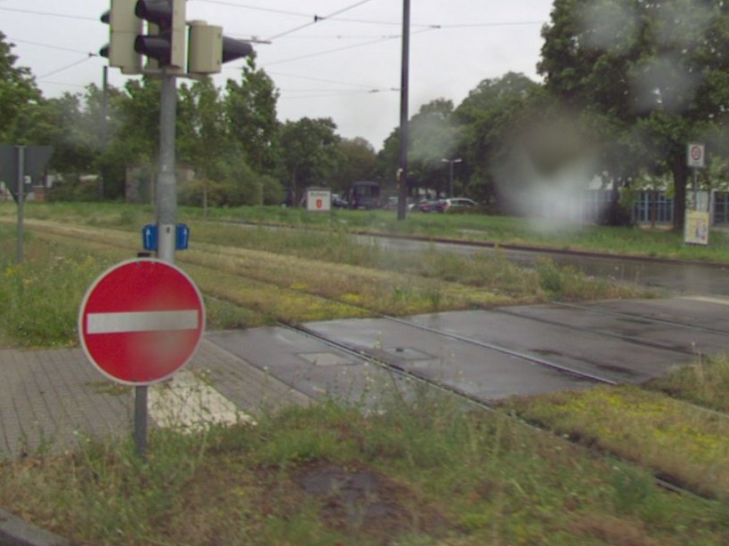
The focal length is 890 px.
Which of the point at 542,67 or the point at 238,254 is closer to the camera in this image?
the point at 238,254

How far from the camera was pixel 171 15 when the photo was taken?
6.62m

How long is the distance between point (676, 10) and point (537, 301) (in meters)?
27.5

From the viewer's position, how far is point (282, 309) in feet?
40.1

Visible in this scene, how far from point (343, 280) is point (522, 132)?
41827mm

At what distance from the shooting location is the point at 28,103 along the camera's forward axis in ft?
75.0

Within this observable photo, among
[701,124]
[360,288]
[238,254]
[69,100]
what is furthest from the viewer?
[69,100]

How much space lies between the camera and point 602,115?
36.9m

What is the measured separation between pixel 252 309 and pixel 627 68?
26506 millimetres

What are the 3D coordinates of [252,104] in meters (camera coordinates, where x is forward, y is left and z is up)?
(30.97, 3.94, 5.77)

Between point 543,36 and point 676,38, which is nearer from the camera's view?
point 676,38

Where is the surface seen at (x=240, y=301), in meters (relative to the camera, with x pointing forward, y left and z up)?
(12.94, 1.76, -0.37)

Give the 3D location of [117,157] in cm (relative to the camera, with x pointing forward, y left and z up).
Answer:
(7245, 2005, 916)

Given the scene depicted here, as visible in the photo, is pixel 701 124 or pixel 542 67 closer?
pixel 701 124

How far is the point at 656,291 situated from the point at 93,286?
8.49 metres

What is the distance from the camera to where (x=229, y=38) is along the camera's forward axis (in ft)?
23.0

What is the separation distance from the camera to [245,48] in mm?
7087

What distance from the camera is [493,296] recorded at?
14.3 m

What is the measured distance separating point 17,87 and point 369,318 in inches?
642

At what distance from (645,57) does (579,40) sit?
123 inches

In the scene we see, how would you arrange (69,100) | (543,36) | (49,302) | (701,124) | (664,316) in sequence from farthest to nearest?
1. (69,100)
2. (543,36)
3. (701,124)
4. (664,316)
5. (49,302)

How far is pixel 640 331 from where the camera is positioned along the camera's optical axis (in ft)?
34.8

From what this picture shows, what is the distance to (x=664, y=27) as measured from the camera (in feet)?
113
